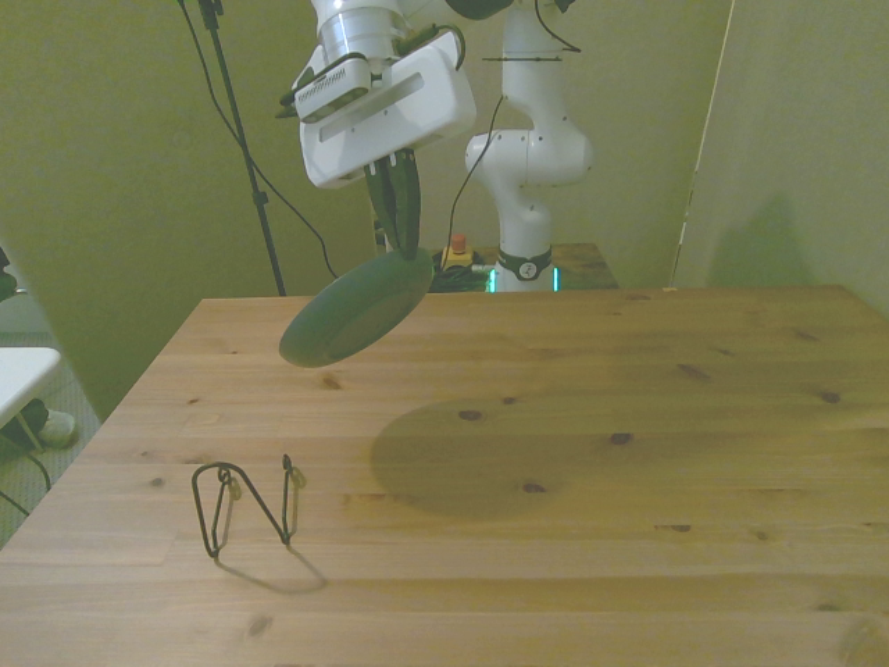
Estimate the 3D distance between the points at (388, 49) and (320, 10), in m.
0.08
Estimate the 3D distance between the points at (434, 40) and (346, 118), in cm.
12.0
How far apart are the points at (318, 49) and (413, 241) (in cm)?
20.1
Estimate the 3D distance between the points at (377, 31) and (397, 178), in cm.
13.0
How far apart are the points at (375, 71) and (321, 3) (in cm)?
8.0
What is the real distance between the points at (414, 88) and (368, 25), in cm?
7.3
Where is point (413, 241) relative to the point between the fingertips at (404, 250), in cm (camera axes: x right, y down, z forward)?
0.9, -0.9, -0.5
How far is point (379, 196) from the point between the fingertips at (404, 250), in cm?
5.8
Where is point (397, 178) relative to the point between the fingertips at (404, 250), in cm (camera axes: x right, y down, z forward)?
-0.5, -6.6, -2.2
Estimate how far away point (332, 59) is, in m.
0.50
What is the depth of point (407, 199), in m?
0.52
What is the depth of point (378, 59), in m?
0.50
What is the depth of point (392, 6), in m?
0.50
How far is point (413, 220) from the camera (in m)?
0.53
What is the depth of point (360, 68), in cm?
50.1
